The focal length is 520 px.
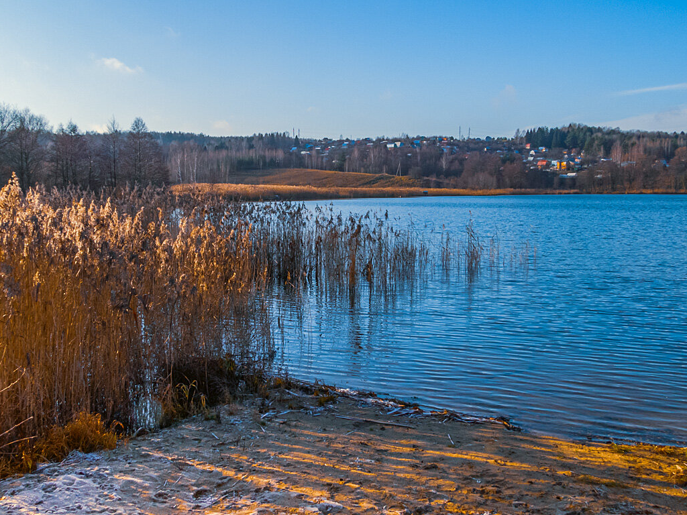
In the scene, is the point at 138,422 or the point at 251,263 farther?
the point at 251,263

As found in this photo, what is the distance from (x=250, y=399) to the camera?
4997 millimetres

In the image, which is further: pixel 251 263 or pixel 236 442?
pixel 251 263

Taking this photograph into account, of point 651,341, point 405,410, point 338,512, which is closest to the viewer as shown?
point 338,512

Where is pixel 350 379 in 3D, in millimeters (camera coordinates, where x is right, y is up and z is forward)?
(81, -1476, 6261)

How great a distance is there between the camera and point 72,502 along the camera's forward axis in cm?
285

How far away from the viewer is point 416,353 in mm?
7396

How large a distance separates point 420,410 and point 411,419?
1.00 ft

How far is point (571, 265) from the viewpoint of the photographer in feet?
52.7

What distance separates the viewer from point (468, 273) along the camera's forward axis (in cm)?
1447

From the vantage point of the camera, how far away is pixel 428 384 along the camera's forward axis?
6077 mm

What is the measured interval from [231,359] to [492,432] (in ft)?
9.17

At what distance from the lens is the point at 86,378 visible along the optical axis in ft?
13.6

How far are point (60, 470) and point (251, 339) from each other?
3188mm

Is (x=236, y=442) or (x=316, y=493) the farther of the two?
(x=236, y=442)

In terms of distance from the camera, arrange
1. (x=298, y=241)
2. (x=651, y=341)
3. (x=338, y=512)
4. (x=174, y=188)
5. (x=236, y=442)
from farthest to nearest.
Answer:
(x=174, y=188)
(x=298, y=241)
(x=651, y=341)
(x=236, y=442)
(x=338, y=512)

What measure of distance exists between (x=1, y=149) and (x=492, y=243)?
3674 cm

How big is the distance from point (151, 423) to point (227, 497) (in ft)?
5.27

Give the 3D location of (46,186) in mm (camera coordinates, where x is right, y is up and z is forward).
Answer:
(-17651, 4244, 30211)

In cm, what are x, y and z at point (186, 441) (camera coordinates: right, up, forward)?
(-119, -140, 390)

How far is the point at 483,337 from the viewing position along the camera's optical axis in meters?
8.36

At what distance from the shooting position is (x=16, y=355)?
3.77 m

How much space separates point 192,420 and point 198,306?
1.42 metres
